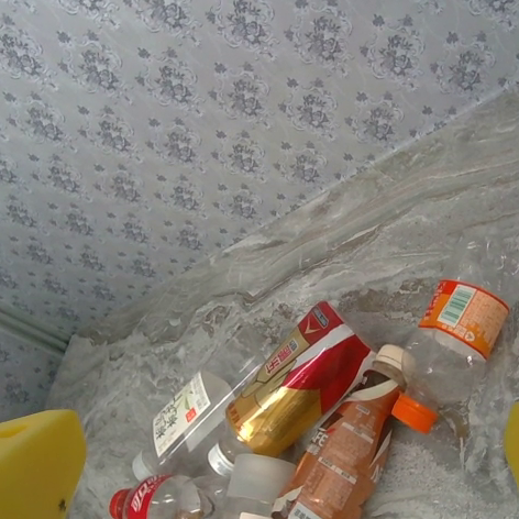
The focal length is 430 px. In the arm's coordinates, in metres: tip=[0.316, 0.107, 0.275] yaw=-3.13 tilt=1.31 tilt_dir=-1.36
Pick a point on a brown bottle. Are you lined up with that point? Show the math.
Brown bottle: at (349, 451)
Where the gripper would land, going straight down: below the image
Gap right in the image ~ -0.102 m
Gap up in the image ~ 0.085 m
Image right, in the arm's axes = (cos(yaw), sin(yaw)) = (cos(-3.13), sin(-3.13)) = (-1.000, -0.012)
Image up, in the arm's axes = (-sin(yaw), cos(yaw)) = (0.012, -1.000)
Move = gap right * image right + gap up * image up = -0.102 * (-1.000, -0.012) + 0.085 * (0.012, -1.000) = (0.103, -0.084) m
Target = tip + move = (0.316, 0.107) + (0.103, -0.084) = (0.419, 0.023) m
Length of the move = sqrt(0.103**2 + (-0.084)**2) = 0.133 m
Lined up (within 0.02 m)? 0.133 >= 0.02, so no
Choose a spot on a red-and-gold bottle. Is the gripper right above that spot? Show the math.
Red-and-gold bottle: at (305, 375)
Where the gripper would land, going straight down: below the image
Gap right in the image ~ -0.129 m
Gap up in the image ~ 0.152 m
Image right, in the arm's axes = (cos(yaw), sin(yaw)) = (cos(-3.13), sin(-3.13)) = (-1.000, -0.012)
Image up, in the arm's axes = (-sin(yaw), cos(yaw)) = (0.012, -1.000)
Move = gap right * image right + gap up * image up = -0.129 * (-1.000, -0.012) + 0.152 * (0.012, -1.000) = (0.131, -0.150) m
Target = tip + move = (0.316, 0.107) + (0.131, -0.150) = (0.447, -0.043) m
Length of the move = sqrt(0.131**2 + (-0.150)**2) = 0.199 m
Lined up (within 0.02 m)? 0.199 >= 0.02, so no
